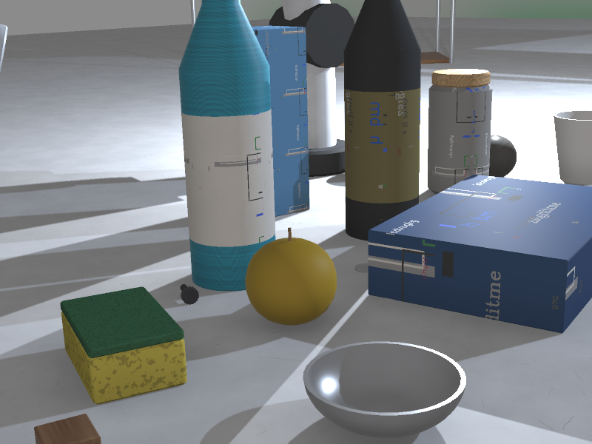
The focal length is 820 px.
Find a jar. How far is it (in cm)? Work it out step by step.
Position in the image: (458, 126)
Endpoints: (428, 131), (490, 132)
Apparent size = √((490 - 428)² + (132 - 131)²) = 62 px
True size ≈ 7.2 cm
Distance = focal length × true size / apparent size = 820 × 7.2 / 62 = 95.2 cm
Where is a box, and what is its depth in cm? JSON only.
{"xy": [490, 251], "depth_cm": 61.8}
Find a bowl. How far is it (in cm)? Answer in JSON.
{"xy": [384, 388], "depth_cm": 51.8}
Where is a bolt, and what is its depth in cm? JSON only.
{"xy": [189, 294], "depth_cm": 67.5}
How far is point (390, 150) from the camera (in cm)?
80.4
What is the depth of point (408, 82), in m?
0.793
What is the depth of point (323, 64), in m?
1.084
